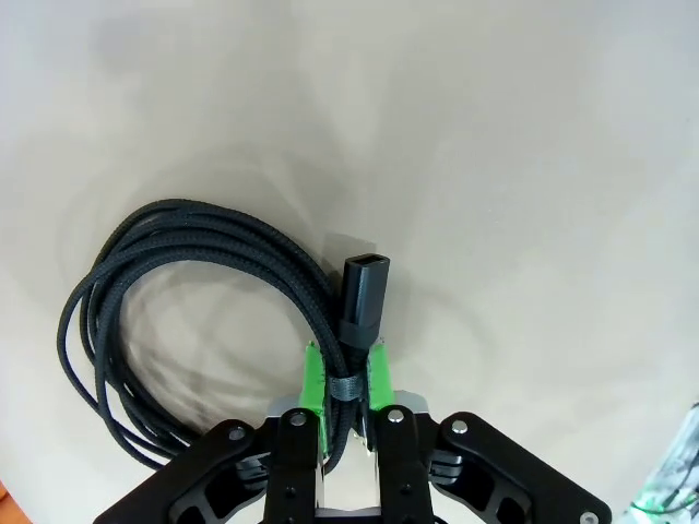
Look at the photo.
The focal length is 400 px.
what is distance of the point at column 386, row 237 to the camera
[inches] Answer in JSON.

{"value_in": 6}

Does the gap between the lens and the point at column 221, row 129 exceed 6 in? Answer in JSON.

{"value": false}

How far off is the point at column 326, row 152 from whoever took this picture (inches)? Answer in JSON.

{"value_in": 5}

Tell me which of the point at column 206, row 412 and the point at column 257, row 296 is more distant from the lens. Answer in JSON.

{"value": "point at column 206, row 412"}

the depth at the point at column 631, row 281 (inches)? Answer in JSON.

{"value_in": 6}

